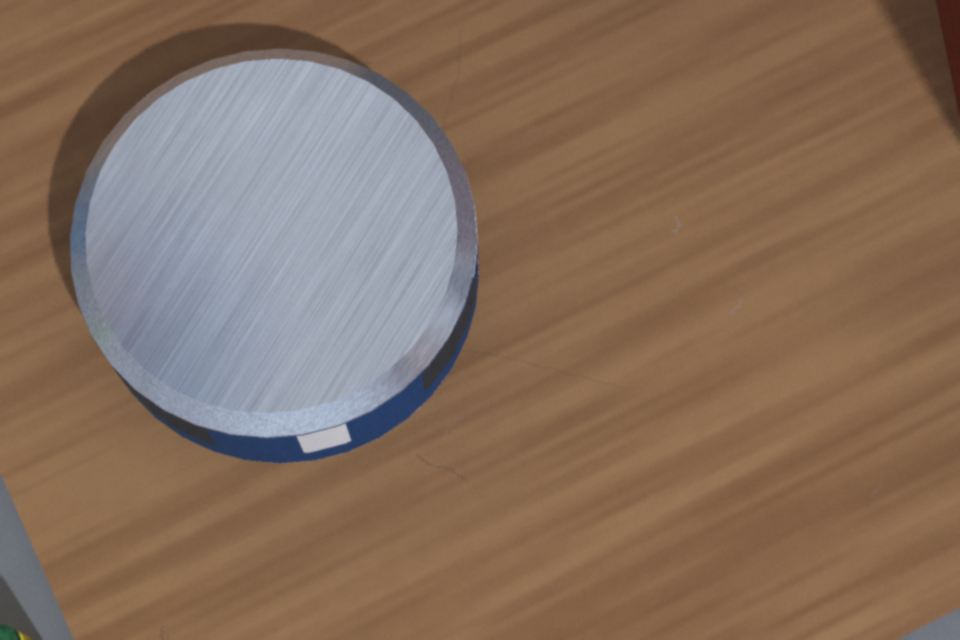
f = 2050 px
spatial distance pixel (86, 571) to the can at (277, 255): 82 millimeters.
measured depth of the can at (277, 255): 422 millimeters.
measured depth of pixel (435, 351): 420 millimeters.
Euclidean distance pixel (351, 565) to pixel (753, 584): 86 millimeters.
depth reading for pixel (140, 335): 417 millimeters.
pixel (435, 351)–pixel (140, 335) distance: 60 millimeters.
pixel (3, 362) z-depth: 452 millimeters.
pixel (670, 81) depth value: 469 millimeters.
